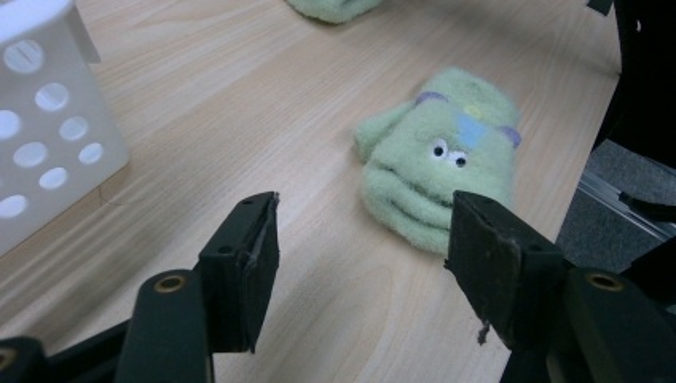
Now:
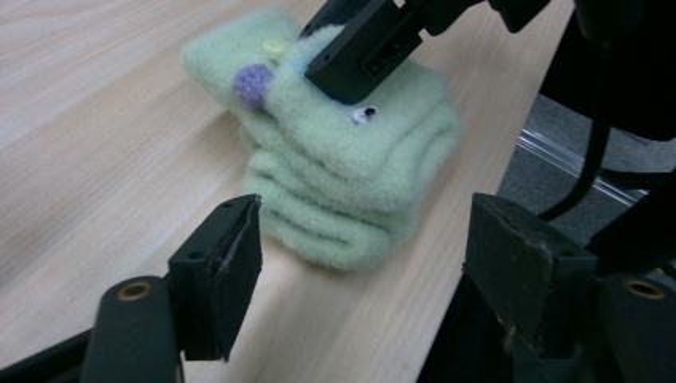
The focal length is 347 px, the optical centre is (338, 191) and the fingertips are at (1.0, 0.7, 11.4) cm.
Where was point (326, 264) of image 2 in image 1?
[432, 249]
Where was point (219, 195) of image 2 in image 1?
[334, 185]
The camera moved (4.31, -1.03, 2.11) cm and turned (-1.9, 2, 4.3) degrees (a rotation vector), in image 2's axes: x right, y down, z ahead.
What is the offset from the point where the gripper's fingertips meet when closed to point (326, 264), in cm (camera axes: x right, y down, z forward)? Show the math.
Match in image 1: (432, 249)
Lens distortion: small
With the camera's turn undone = (432, 249) rotated by (1.9, -2, -4.3) degrees = (422, 230)
Shift in x = 422 - 326 = 96 px
Pixels from centre = 422 - 338 = 84 px
Depth = (focal length * move right - pixels from centre * move ahead) / shift = (347 * 4.31 - 84 * 2.11) / 96 = (1495.57 - 177.24) / 96 = 1318.33 / 96 = 13.7 cm
Right of the camera = (x - centre x) * depth / focal length = (326 - 338) * 13.7 / 347 = -0.5 cm
Down from the camera = (y - centre y) * depth / focal length = (264 - 191) * 13.7 / 347 = 2.9 cm
Offset = (right, down, depth) - fingertips = (-0.5, 2.9, 13.7) - (1.0, 0.7, 11.4) = (-1.5, 2.2, 2.3) cm
Would the fingertips close on that exact spot? no
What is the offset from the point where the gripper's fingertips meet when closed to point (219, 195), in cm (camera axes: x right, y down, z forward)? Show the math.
Match in image 1: (334, 185)
Lens distortion: small
With the camera's turn undone = (334, 185) rotated by (1.9, -2, -4.3) degrees = (321, 174)
Shift in x = 321 - 219 = 102 px
Pixels from centre = 321 - 338 = -17 px
Depth = (focal length * move right - pixels from centre * move ahead) / shift = (347 * 4.31 - (-17) * 2.11) / 102 = (1495.57 - (-35.87)) / 102 = 1531.44 / 102 = 15.0 cm
Right of the camera = (x - centre x) * depth / focal length = (219 - 338) * 15.0 / 347 = -5.1 cm
Down from the camera = (y - centre y) * depth / focal length = (195 - 191) * 15.0 / 347 = 0.2 cm
Offset = (right, down, depth) - fingertips = (-5.1, 0.2, 15.0) - (1.0, 0.7, 11.4) = (-6.1, -0.5, 3.6) cm
Would the fingertips close on that exact spot? no
